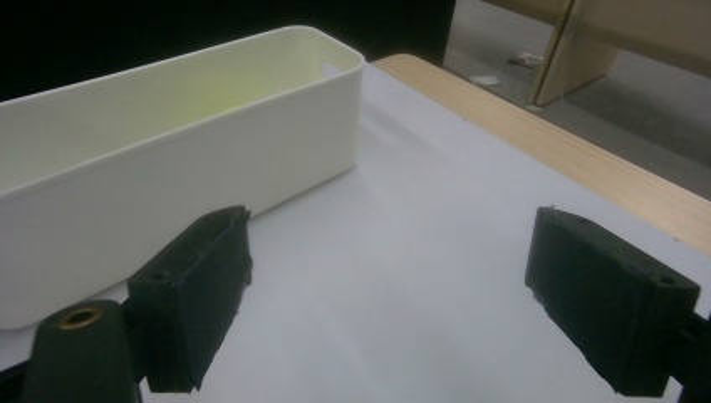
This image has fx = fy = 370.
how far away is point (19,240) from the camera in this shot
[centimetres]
18 centimetres
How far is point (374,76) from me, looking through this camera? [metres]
0.44 metres
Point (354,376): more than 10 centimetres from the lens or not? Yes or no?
yes
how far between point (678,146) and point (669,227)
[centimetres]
152 centimetres
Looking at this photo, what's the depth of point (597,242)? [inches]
3 inches
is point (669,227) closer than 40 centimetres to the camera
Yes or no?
yes
